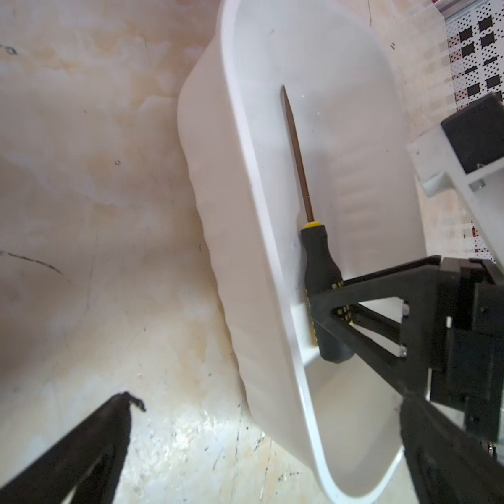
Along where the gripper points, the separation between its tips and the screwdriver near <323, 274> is 10.8 centimetres.
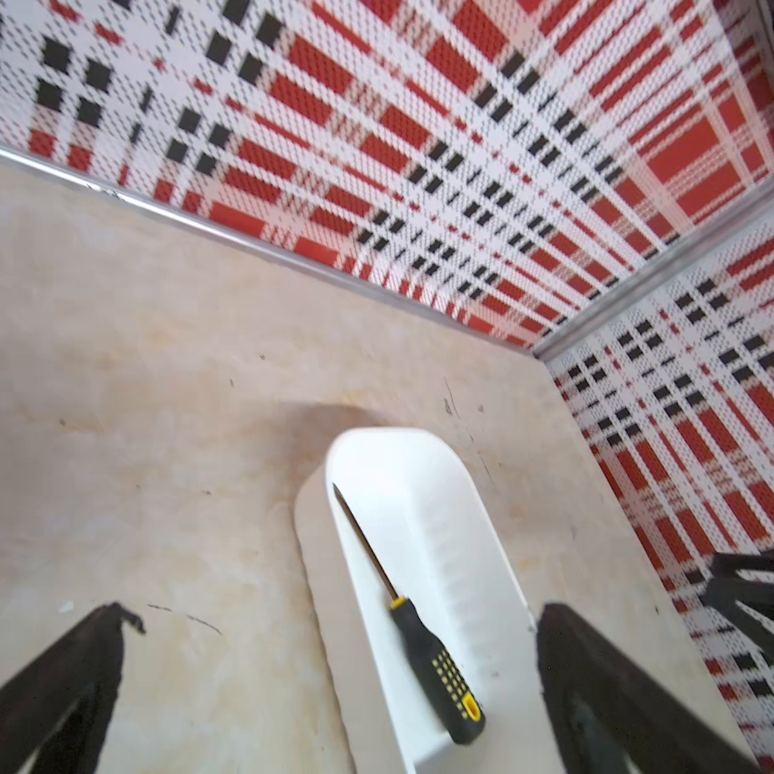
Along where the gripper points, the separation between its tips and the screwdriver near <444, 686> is 11.8 centimetres.
